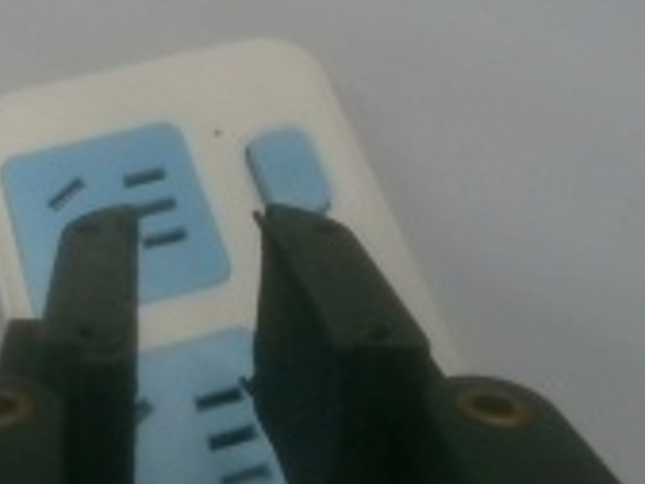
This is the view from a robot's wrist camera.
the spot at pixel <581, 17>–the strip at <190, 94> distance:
118 millimeters
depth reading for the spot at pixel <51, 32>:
196 millimeters
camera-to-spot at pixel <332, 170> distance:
160 millimeters
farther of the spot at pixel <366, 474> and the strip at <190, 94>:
the strip at <190, 94>
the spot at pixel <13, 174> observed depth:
144 millimeters
